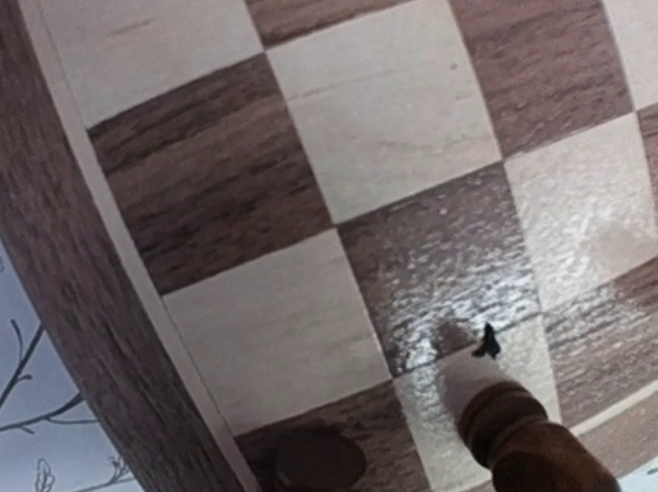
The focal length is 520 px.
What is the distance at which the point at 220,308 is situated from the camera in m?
0.083

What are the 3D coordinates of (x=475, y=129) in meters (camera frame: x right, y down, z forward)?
(0.024, -0.019, 0.081)

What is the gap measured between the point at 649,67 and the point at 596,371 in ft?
0.203

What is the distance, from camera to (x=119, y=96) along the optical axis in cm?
7.3

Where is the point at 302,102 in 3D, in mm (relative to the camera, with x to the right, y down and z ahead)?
(-4, -22, 77)

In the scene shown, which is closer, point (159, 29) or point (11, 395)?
point (159, 29)

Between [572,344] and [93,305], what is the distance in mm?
89

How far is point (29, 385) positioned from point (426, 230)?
9.8cm

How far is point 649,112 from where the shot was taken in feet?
0.277

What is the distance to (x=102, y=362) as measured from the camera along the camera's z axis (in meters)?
0.082

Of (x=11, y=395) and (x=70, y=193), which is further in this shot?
(x=11, y=395)

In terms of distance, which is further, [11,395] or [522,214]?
[11,395]

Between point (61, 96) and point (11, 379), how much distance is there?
7.5 centimetres

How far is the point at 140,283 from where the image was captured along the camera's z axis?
80 millimetres

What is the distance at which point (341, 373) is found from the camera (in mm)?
88

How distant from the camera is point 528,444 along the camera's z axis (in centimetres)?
7.4

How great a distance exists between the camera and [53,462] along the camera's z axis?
0.112 meters

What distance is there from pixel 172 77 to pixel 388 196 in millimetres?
39

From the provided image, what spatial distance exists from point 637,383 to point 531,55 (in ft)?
0.241

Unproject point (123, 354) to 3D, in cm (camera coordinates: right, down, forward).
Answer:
(-3.5, 1.9, 8.2)

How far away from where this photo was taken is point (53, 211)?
0.076 meters
